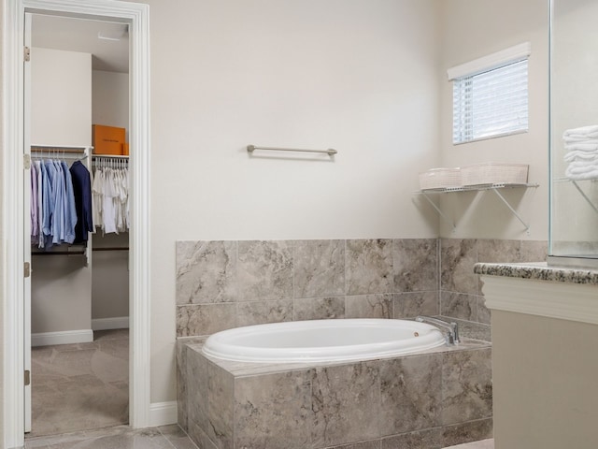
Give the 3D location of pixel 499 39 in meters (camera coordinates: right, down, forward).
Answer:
(1.27, -1.17, 3.75)

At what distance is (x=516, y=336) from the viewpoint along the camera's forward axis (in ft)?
3.80

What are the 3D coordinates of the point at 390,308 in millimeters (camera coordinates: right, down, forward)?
(618, 567, 4031)

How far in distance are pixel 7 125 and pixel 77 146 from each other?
2.75 metres

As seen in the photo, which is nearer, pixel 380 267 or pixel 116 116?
pixel 380 267

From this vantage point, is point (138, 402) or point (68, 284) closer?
point (138, 402)

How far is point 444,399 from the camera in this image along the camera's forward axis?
301 centimetres

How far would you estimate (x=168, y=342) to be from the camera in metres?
3.39

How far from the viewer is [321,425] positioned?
2.70 metres

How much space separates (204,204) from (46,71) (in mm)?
3143

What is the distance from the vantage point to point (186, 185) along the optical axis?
136 inches

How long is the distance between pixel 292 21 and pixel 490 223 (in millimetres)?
1805

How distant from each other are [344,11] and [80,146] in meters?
3.09

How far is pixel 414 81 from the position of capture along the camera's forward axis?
4.17m

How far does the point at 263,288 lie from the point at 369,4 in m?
2.04

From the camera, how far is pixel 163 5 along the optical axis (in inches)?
134

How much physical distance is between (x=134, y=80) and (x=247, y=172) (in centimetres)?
83

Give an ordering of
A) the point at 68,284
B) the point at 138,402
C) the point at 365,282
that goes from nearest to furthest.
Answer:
the point at 138,402, the point at 365,282, the point at 68,284

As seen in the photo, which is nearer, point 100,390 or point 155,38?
point 155,38

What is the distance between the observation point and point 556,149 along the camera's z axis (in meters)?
1.12

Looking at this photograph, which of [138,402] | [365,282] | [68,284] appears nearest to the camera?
[138,402]

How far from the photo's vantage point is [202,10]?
11.5 ft

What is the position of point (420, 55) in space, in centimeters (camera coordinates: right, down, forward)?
(86, -119, 419)
